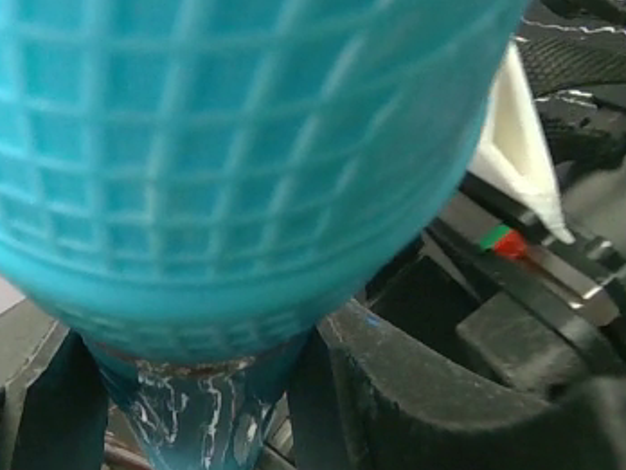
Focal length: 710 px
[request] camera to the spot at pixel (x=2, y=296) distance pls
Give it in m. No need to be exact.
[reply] 0.56
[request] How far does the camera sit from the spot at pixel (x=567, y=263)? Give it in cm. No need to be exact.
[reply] 15
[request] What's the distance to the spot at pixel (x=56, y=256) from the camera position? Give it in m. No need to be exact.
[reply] 0.06
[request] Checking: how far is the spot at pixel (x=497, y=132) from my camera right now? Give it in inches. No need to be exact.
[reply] 6
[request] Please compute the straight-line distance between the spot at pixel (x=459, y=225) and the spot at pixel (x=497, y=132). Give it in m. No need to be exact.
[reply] 0.02
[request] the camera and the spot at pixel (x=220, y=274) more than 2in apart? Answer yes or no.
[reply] Yes
